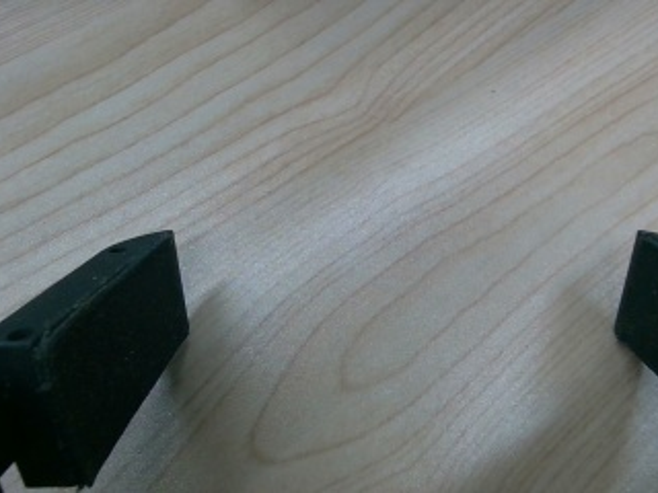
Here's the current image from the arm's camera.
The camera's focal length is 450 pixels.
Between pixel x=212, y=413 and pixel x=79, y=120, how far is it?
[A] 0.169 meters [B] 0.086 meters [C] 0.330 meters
[B] 0.086 meters
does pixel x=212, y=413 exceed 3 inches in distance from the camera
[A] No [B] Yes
[B] Yes
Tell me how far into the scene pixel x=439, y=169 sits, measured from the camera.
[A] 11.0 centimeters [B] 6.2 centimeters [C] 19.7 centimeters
[A] 11.0 centimeters
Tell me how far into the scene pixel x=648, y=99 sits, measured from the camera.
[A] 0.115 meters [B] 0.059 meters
[A] 0.115 meters
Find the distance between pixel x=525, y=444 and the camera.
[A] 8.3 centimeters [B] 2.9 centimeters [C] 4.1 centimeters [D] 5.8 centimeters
[A] 8.3 centimeters
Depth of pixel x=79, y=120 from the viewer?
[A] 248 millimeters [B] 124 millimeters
[B] 124 millimeters
